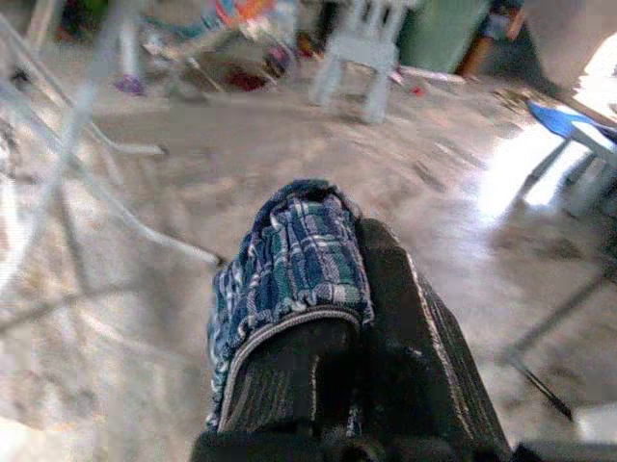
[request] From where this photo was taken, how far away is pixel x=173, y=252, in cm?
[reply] Looks like 101.1 cm.
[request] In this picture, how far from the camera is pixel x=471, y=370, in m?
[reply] Somewhere near 0.062 m.
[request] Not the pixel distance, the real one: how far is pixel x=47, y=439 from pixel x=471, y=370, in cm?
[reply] I'd say 86.5 cm.
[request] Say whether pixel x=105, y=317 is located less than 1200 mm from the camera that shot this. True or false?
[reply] True.
